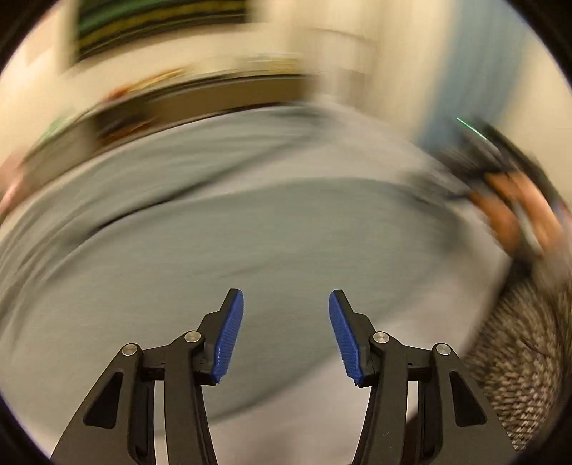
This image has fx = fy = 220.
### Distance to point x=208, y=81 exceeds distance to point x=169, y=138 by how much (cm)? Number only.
81

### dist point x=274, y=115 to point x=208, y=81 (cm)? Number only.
123

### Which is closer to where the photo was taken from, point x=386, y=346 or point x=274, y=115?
point x=386, y=346

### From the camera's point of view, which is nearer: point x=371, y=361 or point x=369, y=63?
point x=371, y=361

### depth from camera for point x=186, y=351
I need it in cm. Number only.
7

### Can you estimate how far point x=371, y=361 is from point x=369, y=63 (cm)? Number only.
222

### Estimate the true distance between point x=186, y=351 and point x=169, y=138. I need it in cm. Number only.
60

